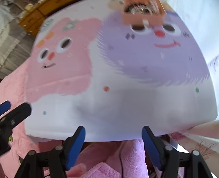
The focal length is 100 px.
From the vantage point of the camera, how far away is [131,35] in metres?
0.258

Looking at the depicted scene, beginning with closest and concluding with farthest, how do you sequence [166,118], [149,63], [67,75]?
1. [166,118]
2. [149,63]
3. [67,75]

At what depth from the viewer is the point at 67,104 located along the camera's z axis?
0.253 metres

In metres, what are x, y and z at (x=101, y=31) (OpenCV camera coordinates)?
(-0.027, -0.183, 0.286)

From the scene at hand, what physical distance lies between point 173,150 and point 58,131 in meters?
0.278

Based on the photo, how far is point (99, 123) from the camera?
223 millimetres

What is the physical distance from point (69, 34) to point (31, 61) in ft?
0.712

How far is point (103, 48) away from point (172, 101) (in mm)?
221

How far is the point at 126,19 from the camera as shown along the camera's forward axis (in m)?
0.249

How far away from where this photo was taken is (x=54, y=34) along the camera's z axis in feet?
1.154

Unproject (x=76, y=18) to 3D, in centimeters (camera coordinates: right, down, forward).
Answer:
(-14.1, -30.7, 34.4)

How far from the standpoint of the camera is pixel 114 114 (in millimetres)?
219

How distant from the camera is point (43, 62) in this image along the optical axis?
1.057 ft

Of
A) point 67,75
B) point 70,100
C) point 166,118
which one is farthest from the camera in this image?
point 67,75

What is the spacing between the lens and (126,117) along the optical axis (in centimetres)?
21.2

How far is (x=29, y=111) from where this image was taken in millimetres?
105

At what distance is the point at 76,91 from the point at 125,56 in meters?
0.151

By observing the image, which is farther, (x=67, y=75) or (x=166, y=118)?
(x=67, y=75)

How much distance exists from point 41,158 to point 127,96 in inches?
7.75

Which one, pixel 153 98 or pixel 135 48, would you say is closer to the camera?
pixel 153 98

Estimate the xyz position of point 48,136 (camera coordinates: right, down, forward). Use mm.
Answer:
(-190, 139, 249)

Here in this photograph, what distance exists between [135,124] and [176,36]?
283 millimetres

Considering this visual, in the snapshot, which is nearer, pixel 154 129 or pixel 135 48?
pixel 154 129
